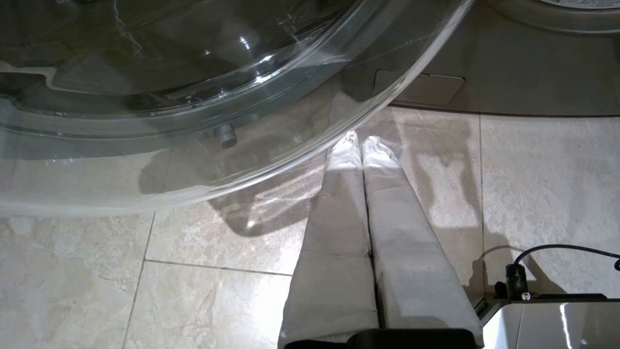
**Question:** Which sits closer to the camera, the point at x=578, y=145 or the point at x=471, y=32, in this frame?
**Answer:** The point at x=471, y=32, I think.

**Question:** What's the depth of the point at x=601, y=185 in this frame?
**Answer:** The depth is 751 millimetres.

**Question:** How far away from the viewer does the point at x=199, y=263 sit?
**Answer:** Depth: 728 millimetres.

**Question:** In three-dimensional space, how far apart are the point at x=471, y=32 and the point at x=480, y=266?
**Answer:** Roughly 447 millimetres in a straight line.

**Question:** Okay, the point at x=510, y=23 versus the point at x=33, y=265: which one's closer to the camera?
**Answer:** That's the point at x=510, y=23.

